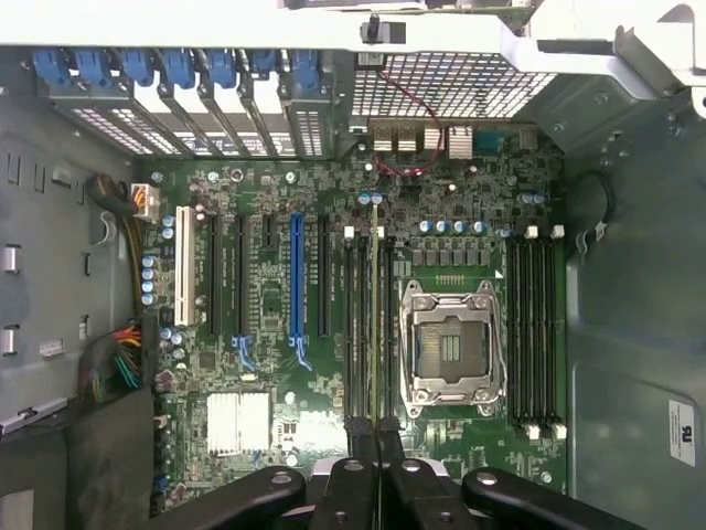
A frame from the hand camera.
What's the distance from my viewpoint to the point at (329, 371)? Use cm. Reply in plain English. Answer: The point at (329, 371) sits 32.6 centimeters from the camera.
What's the depth to the point at (703, 411)? Use cm. Reply in plain English. Answer: In this image, the depth of the point at (703, 411) is roughly 21.0 centimeters.
Guess how far the silver processor socket at (448, 349) is from the lens. Use cm. Reply in plain English. Answer: From the viewpoint of this photo, the silver processor socket at (448, 349) is 32.7 centimeters away.
Range to the point at (696, 331)? Use cm. Reply in plain English. Answer: From the viewpoint of this photo, the point at (696, 331) is 21.1 centimeters away.
Given the point at (575, 59) and the point at (473, 183), return the one farther from the camera. Reply in plain English. Answer: For the point at (575, 59) versus the point at (473, 183), the deeper object is the point at (473, 183).
Estimate the distance from the camera to the point at (362, 361). Use cm. Reply in plain English. Answer: The point at (362, 361) appears at a camera distance of 32.6 centimeters.
Range to the point at (523, 465)? Use cm. Reply in plain English. Answer: In camera coordinates, the point at (523, 465) has a depth of 33.0 centimeters.
